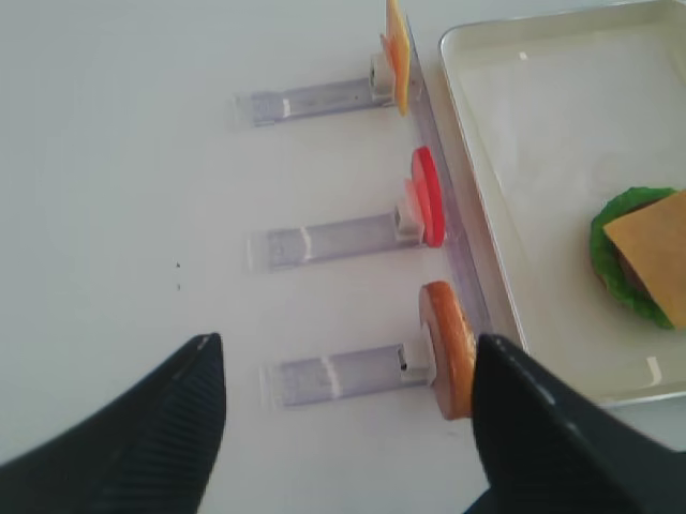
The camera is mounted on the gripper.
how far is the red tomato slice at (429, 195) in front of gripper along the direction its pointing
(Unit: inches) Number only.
10.5
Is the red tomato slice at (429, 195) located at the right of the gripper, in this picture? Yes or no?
Yes
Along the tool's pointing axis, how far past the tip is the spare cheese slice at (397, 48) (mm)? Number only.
366
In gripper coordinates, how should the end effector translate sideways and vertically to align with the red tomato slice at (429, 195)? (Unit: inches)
right by 2.5, then down by 1.7
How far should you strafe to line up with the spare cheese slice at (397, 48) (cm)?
right by 4.7
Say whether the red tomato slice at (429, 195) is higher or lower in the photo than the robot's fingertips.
Higher
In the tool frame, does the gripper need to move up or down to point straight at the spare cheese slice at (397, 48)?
up
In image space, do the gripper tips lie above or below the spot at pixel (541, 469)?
Above
